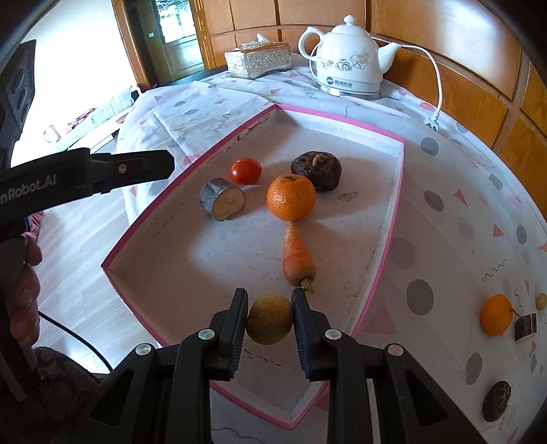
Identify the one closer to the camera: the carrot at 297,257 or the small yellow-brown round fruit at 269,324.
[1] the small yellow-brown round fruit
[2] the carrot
[1] the small yellow-brown round fruit
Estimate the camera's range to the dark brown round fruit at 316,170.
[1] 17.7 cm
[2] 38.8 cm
[1] 17.7 cm
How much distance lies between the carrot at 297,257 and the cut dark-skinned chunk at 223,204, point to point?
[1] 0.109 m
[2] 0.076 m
[2] 0.076 m
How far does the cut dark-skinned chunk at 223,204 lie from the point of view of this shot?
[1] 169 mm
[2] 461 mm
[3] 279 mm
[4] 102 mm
[1] 169 mm
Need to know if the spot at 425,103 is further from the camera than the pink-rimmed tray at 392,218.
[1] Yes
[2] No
[1] Yes
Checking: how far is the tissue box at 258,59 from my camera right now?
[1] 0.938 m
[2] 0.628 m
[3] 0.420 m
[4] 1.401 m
[3] 0.420 m
